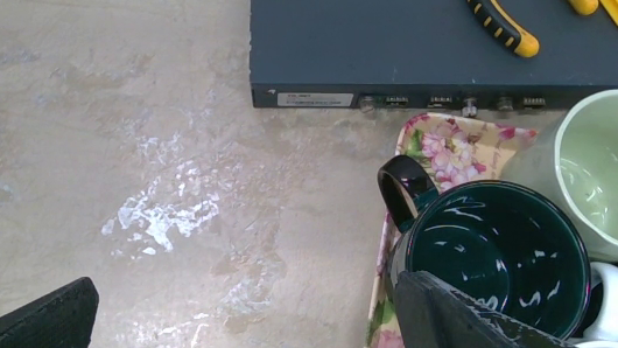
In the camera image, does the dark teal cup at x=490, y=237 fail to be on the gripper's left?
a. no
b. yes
b
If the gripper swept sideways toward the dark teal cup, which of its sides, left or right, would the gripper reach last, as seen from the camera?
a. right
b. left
a
